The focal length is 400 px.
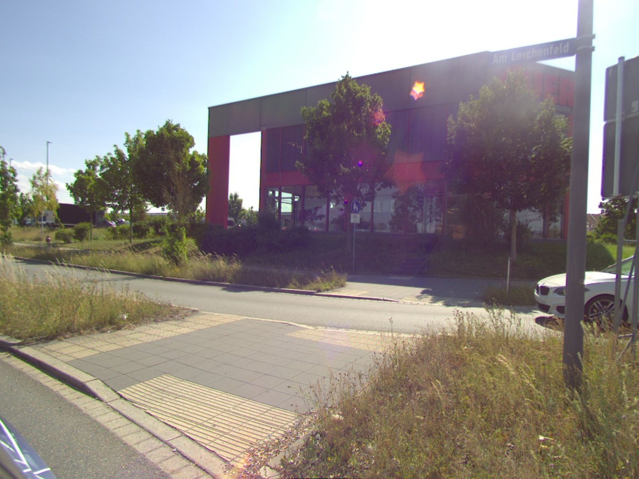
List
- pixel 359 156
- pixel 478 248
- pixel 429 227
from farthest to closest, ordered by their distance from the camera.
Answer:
1. pixel 429 227
2. pixel 478 248
3. pixel 359 156

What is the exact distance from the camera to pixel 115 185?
28381 mm

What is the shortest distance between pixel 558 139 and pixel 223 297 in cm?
1411

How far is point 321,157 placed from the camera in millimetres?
19974

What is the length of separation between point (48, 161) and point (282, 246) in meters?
41.9

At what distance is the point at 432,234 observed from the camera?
25.6m

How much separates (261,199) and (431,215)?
13.9m

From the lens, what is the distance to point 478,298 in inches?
430

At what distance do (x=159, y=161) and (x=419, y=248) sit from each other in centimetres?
1651

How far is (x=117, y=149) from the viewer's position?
28.6 m

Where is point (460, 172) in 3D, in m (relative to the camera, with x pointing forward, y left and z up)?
(16.65, -5.92, 2.73)

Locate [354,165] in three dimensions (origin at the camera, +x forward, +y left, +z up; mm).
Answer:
(22567, -1996, 4068)

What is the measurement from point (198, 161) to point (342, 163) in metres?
10.1

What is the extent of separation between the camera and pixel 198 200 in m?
26.7

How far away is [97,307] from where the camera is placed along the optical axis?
6.76 m

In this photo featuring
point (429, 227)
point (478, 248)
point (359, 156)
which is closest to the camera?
point (359, 156)

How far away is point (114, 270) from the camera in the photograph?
16.8m

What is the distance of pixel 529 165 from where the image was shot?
1590 cm

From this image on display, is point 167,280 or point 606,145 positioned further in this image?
point 167,280

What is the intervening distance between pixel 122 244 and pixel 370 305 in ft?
82.6

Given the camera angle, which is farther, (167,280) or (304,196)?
(304,196)

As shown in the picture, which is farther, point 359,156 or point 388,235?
point 388,235

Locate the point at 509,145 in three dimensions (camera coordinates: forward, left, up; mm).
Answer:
(15294, -7381, 3525)
